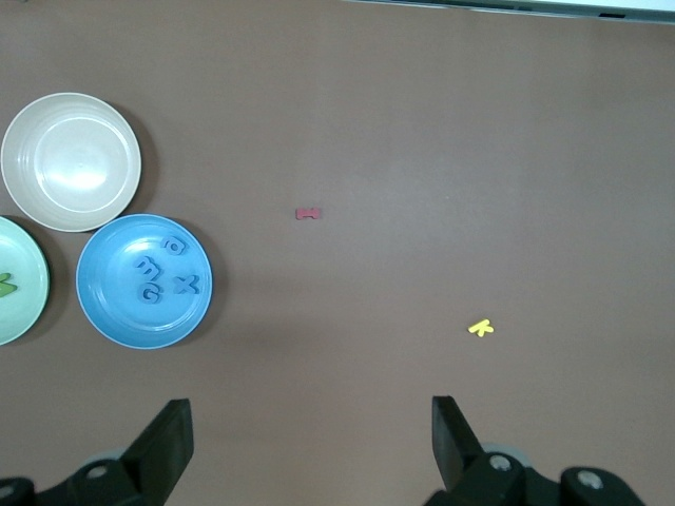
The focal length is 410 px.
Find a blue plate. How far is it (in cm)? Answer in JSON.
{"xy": [143, 284], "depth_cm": 60.7}
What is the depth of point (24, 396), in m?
0.622
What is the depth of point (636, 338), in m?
0.627
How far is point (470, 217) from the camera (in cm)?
61.4
